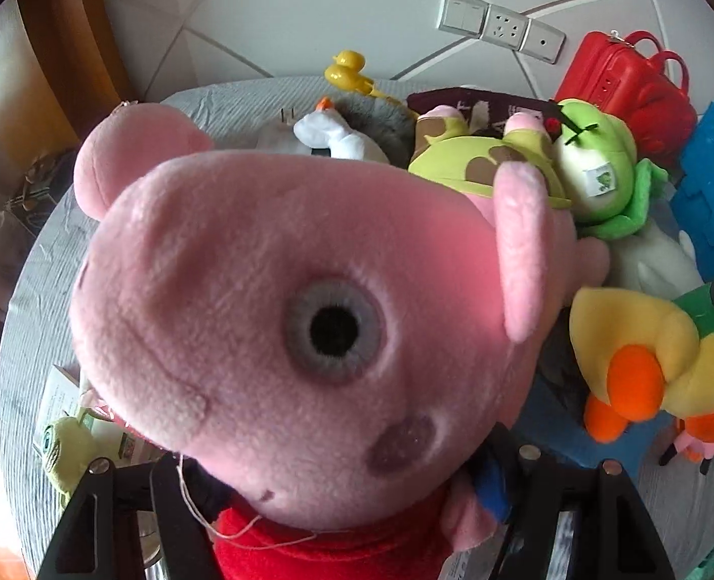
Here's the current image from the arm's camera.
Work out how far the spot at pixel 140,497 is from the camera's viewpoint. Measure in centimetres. 5.8cm.
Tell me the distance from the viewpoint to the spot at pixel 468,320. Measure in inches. 2.7in.
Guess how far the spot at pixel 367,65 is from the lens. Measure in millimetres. 500mm.
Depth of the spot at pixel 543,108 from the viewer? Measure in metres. 0.233m.
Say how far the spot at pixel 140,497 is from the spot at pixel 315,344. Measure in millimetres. 72mm.
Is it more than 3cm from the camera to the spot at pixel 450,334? Yes.
